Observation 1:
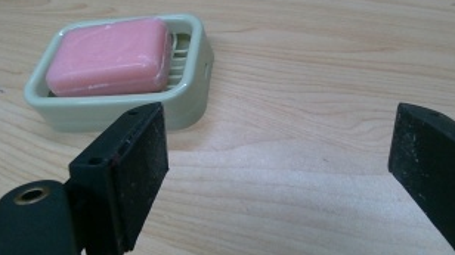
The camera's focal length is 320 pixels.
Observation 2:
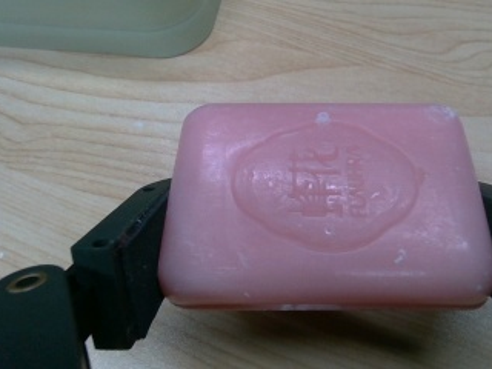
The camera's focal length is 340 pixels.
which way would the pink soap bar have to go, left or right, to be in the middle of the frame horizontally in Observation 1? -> Right
